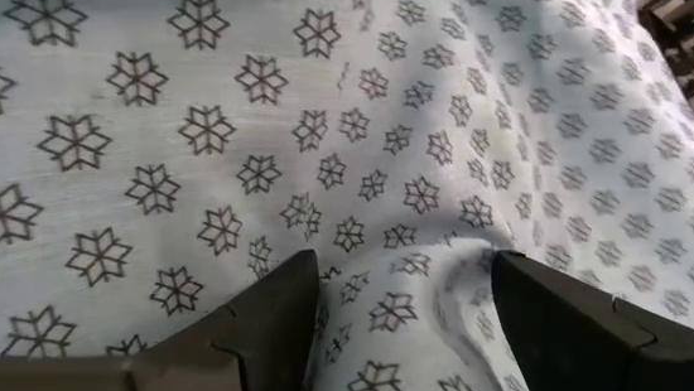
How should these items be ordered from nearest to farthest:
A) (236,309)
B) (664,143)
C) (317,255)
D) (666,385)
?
(666,385) < (236,309) < (317,255) < (664,143)

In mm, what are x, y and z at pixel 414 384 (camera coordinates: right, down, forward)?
(13, 36, 78)

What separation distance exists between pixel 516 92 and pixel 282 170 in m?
0.087

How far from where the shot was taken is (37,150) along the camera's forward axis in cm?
7.9

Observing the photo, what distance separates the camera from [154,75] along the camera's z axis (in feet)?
0.290

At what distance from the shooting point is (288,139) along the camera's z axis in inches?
3.99

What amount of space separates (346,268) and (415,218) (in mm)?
21

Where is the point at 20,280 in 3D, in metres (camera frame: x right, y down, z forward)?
(-0.059, 0.016, 0.076)

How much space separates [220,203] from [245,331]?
38 mm

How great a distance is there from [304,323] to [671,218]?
0.140 m

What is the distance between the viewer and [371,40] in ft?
0.356

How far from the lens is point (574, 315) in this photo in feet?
0.225

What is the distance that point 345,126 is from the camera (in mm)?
106

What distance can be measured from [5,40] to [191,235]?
0.161 feet

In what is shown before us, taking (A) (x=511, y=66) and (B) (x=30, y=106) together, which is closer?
(B) (x=30, y=106)

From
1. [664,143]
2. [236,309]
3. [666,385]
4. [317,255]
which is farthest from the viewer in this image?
[664,143]

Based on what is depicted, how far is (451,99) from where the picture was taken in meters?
0.109

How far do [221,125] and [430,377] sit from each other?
0.230 ft

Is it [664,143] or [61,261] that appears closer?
[61,261]

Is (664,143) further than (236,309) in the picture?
Yes

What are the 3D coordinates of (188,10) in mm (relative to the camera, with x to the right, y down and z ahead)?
(-34, -39, 87)

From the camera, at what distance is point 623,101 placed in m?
0.141

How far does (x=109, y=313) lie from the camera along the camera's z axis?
8.4 centimetres
